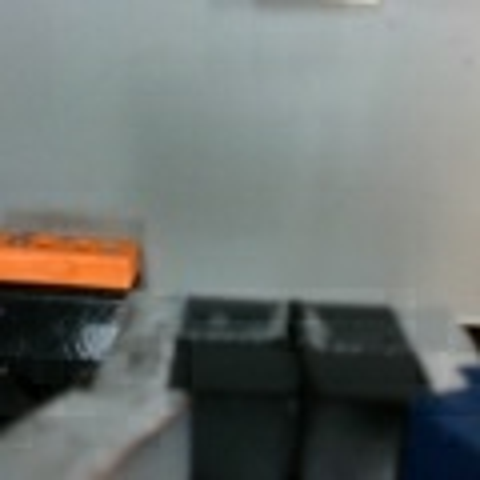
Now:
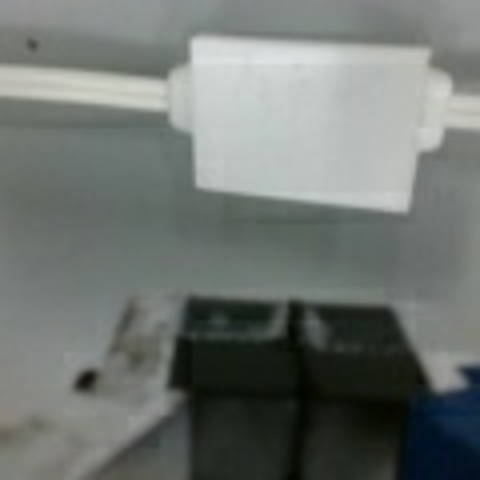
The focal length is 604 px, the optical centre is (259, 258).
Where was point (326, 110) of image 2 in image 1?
out of view
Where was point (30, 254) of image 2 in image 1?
[98, 63]
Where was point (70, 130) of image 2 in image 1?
out of view
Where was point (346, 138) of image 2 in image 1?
out of view
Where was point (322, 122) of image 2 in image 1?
out of view
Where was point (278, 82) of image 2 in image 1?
out of view
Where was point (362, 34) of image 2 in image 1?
out of view
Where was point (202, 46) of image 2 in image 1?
out of view
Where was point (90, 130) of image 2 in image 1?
out of view
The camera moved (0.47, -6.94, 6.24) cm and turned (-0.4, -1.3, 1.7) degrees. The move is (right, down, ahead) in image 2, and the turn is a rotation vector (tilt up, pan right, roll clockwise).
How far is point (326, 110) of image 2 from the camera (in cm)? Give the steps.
Same point in image 1: out of view, so can't triangulate
Depth by eye ≈ 11.4 cm
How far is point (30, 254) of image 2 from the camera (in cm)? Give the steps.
Same point in image 1: (98, 63)
Lens distortion: small
Without the rotation = (98, 63) rotated by (0.4, 1.3, -1.7) degrees = (107, 64)
Shift in y = 64 − 254 = -190 px
Pixels from centre = 64 − 258 = -194 px
Depth = (focal length × move down − pixels from centre × move ahead) ÷ shift = (604 × (-6.94) − (-194) × 6.24) ÷ (-190) = (-4191.76 − (-1210.56)) ÷ (-190) = -2981.2 ÷ (-190) = 15.7 cm
